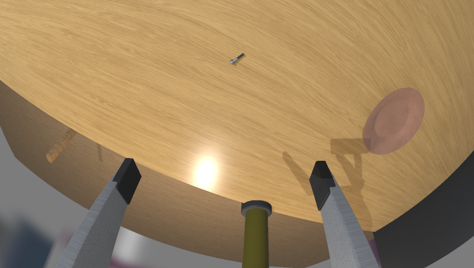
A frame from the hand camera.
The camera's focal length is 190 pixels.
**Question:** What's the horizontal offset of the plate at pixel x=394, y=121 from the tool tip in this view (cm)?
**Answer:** Right 33.7 cm

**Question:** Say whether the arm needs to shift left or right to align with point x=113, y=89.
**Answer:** Left

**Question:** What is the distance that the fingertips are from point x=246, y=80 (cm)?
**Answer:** About 22.3 cm

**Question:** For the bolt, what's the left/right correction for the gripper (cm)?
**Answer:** Right 0.4 cm

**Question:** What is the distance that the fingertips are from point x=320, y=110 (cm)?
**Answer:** About 27.6 cm

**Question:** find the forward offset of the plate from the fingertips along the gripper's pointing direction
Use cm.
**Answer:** About 20.2 cm

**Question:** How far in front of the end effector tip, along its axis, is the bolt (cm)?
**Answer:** About 21.4 cm

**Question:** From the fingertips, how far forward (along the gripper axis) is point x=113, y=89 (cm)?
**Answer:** About 23.4 cm

